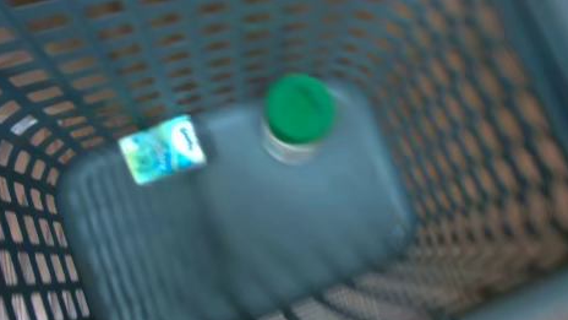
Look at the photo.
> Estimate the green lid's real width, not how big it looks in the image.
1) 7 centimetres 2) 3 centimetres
1
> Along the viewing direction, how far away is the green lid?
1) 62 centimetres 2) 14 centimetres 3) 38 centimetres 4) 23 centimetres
3
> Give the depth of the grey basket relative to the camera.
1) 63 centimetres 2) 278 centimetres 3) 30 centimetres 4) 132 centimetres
3
